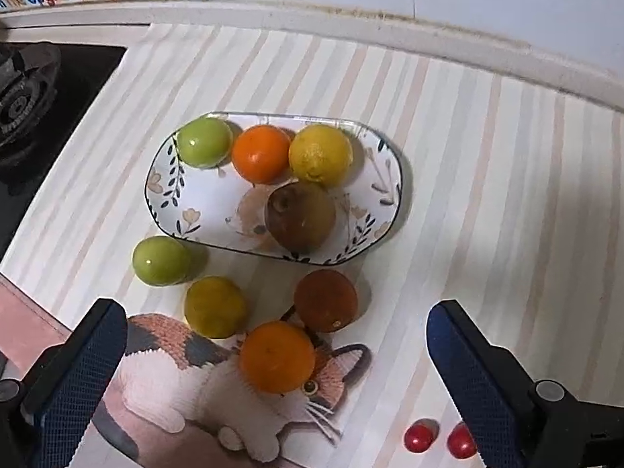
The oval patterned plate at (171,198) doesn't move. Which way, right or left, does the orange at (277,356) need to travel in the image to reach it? left
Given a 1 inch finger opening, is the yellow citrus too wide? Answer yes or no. yes
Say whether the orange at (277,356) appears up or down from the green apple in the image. down
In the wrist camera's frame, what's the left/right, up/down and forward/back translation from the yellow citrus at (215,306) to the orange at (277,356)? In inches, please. 2.1 inches right / 1.3 inches down / 1.3 inches back
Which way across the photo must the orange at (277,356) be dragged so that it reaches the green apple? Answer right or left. left
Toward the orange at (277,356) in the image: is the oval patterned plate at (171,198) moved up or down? down
